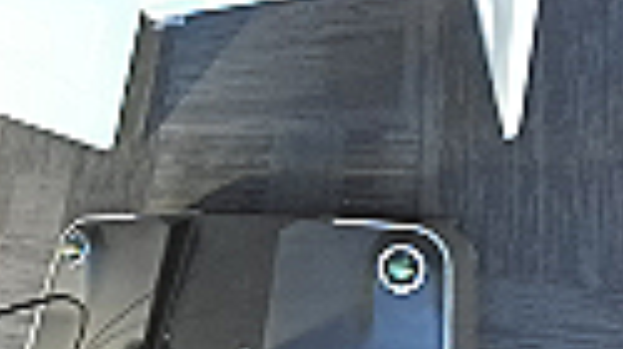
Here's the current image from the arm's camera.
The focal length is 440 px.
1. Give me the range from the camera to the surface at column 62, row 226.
44.7 inches
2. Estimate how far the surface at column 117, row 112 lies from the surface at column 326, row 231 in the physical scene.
27.7 inches
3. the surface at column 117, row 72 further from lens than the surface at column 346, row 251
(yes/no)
yes
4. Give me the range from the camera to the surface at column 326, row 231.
22.9 inches
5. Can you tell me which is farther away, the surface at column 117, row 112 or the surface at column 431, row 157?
the surface at column 117, row 112
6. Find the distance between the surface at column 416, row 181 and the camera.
32.4 inches
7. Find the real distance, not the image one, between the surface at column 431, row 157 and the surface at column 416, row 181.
2.2 inches
